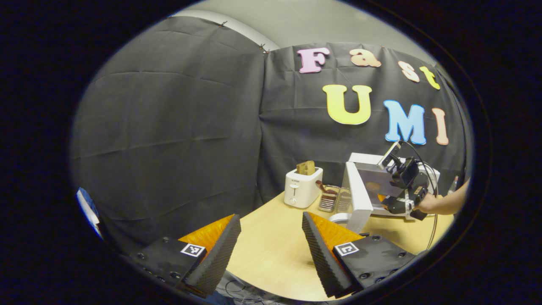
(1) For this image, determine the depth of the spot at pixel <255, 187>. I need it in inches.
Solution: The spot at pixel <255, 187> sits about 39.5 in away.
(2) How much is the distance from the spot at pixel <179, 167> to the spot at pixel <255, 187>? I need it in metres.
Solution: Close to 0.589 m.
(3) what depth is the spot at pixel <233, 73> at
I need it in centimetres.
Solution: Estimated at 73.7 cm.
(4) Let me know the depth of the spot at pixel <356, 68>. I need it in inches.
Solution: 26.4 in or so.
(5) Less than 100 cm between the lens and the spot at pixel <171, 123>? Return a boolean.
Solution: True
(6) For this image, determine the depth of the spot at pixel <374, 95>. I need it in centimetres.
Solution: The camera is 64.6 cm from the spot at pixel <374, 95>.
